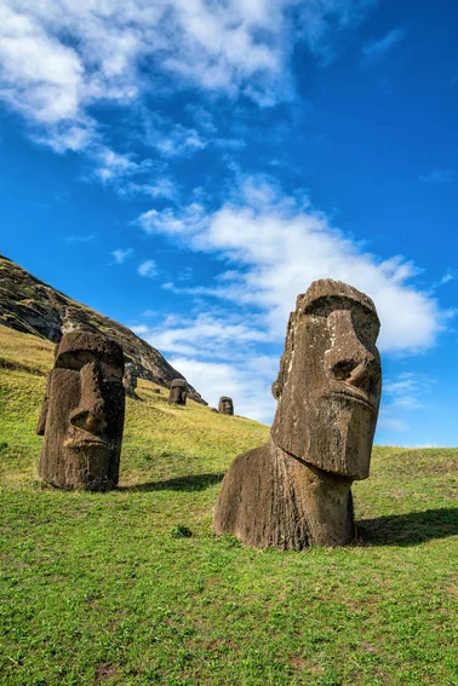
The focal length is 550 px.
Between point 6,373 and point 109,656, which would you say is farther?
point 6,373

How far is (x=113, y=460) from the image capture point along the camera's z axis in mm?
15211

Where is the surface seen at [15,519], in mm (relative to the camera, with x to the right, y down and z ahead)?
(-4378, 3626, 11253)

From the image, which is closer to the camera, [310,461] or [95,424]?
[310,461]

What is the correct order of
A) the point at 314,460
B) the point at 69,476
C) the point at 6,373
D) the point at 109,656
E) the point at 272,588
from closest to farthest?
the point at 109,656 < the point at 272,588 < the point at 314,460 < the point at 69,476 < the point at 6,373

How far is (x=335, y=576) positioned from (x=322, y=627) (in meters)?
1.35

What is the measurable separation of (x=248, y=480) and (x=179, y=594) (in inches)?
117

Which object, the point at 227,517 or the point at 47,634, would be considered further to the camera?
the point at 227,517

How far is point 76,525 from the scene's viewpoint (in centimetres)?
1125

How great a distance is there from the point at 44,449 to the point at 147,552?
6651mm

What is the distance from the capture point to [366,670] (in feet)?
18.3

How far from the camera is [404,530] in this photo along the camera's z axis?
1070 cm

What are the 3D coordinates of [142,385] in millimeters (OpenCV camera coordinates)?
(-9812, 4827, 62105)

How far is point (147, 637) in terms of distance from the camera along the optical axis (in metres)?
6.31

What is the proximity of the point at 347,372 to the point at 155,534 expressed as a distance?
16.4ft

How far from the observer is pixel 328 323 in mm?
9773

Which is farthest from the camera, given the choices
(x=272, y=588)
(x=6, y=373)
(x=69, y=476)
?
(x=6, y=373)

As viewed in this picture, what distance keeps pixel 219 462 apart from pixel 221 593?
538 inches

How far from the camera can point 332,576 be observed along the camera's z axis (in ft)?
25.2

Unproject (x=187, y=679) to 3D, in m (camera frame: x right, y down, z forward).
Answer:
(-0.43, 3.44, 5.60)

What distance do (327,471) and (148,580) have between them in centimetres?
330

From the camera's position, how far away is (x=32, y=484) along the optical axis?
14.4m

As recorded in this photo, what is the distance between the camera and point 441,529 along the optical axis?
1073cm
